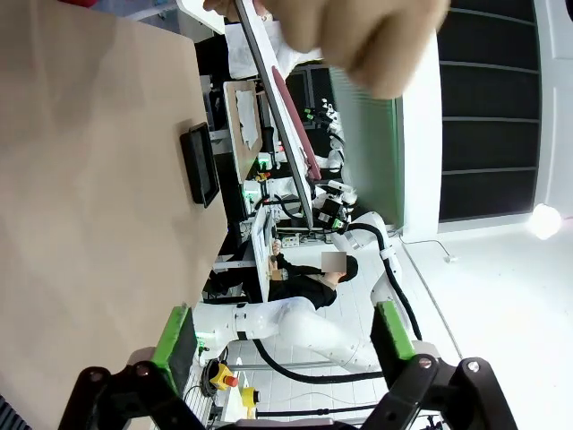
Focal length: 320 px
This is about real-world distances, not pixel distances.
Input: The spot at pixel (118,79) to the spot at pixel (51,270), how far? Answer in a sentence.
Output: A string stretched from the spot at pixel (118,79) to the spot at pixel (51,270) would measure 12.2 inches.
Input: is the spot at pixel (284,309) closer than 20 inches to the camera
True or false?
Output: False
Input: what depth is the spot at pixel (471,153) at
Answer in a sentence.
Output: The depth of the spot at pixel (471,153) is 176.0 inches.
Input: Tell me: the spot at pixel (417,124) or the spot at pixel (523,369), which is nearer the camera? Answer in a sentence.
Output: Of the two, the spot at pixel (417,124) and the spot at pixel (523,369), the one nearest the camera is the spot at pixel (523,369).
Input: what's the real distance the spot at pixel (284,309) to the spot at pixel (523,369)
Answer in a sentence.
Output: The spot at pixel (523,369) lies at a distance from the spot at pixel (284,309) of about 115.8 inches.
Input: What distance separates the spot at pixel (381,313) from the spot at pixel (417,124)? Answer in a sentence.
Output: The Euclidean distance from the spot at pixel (381,313) to the spot at pixel (417,124) measures 184.3 inches.
